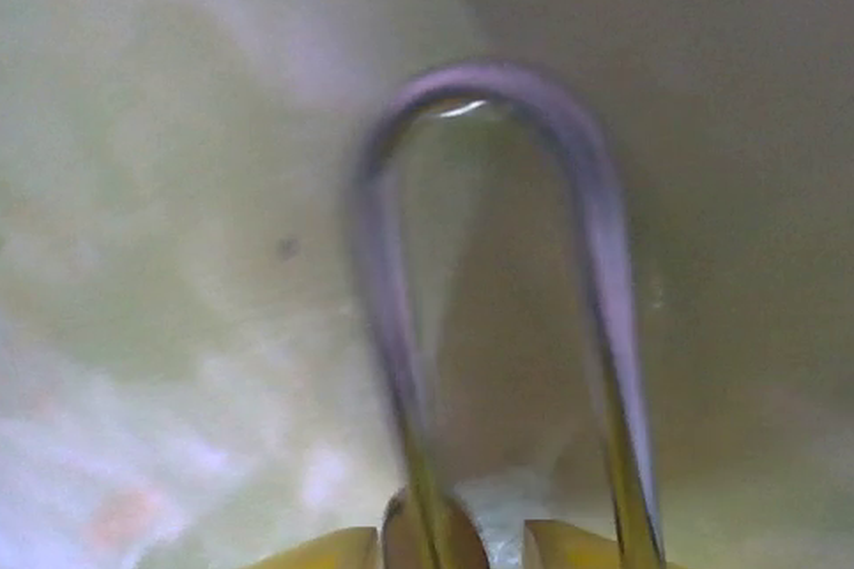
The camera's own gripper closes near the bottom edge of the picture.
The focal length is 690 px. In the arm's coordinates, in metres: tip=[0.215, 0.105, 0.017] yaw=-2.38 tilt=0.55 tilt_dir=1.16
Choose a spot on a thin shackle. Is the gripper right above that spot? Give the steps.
Thin shackle: pixel (536, 101)
Spot straight below the gripper: (451, 557)
Gap right in the picture ≈ 0.006 m
Gap up in the picture ≈ 0.062 m
Picture right, in the arm's axes = (cos(yaw), sin(yaw)) = (cos(-2.38), sin(-2.38)) = (-0.724, -0.690)
Picture up, in the arm's axes = (-sin(yaw), cos(yaw)) = (0.690, -0.724)
Move = gap right × picture right + gap up × picture up = 0.006 × (-0.724, -0.690) + 0.062 × (0.690, -0.724) = (0.038, -0.049) m
Target = tip + move = (0.215, 0.105) + (0.038, -0.049) = (0.253, 0.056) m
Distance to move = √(0.038² + (-0.049)²) = 0.062 m
Lined up (within 0.02 m)? 0.062 ≥ 0.02, so no
